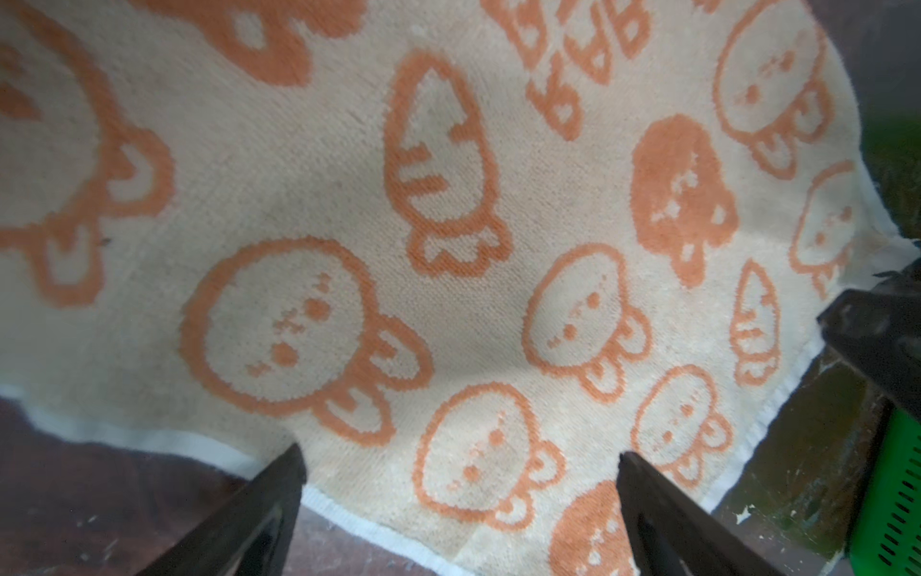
The arm brings its fingertips to the towel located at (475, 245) by translating the gripper 1 centimeter to the right, 5 centimeters up and 4 centimeters forward.
